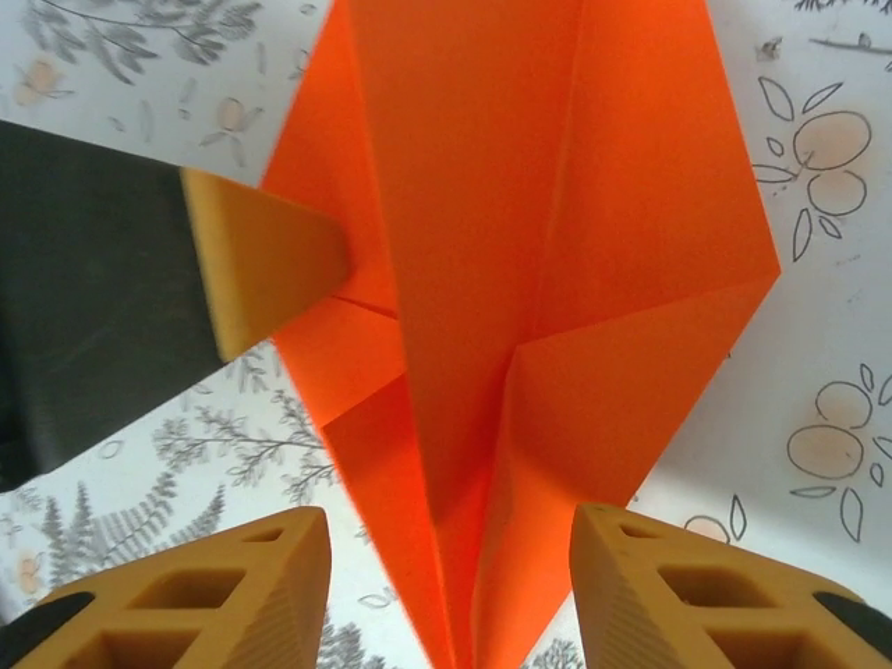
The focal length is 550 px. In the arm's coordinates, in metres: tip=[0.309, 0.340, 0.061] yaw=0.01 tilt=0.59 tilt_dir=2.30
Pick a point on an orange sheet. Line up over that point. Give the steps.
Orange sheet: pixel (524, 404)
Spot straight below the gripper: (499, 490)
Offset right in the picture: about 0.006 m
Offset up in the picture: about 0.019 m
Picture right, in the arm's axes = (cos(yaw), sin(yaw)) = (cos(0.01), sin(0.01)) = (1.000, 0.010)
Picture up, in the arm's axes = (-sin(yaw), cos(yaw)) = (-0.010, 1.000)
Move = offset right * picture right + offset up * picture up = 0.006 * (1.000, 0.010) + 0.019 * (-0.010, 1.000) = (0.006, 0.019) m
Goal = tip + move = (0.309, 0.340) + (0.006, 0.019) = (0.315, 0.359) m
Length of the move = sqrt(0.006^2 + 0.019^2) = 0.01992 m
Lined up already (within 0.02 m)? 0.01992 < 0.02, so yes
